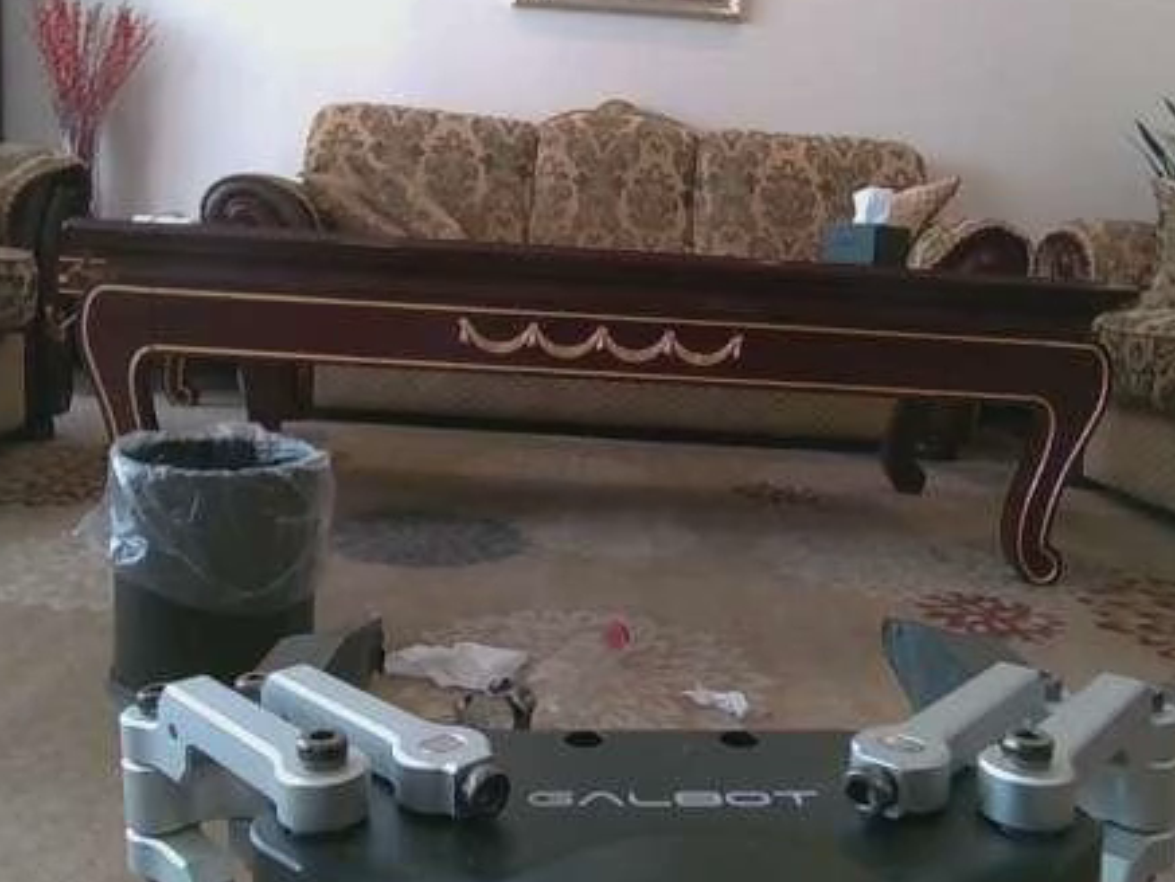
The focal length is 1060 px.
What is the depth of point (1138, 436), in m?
2.31
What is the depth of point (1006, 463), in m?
2.83
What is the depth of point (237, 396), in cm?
321.4
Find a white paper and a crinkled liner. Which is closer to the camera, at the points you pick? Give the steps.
White paper: at (469, 665), depth ≈ 123.6 cm
Crinkled liner: at (211, 523), depth ≈ 106.0 cm
Compare the depths: 106.0 < 123.6
Answer: crinkled liner
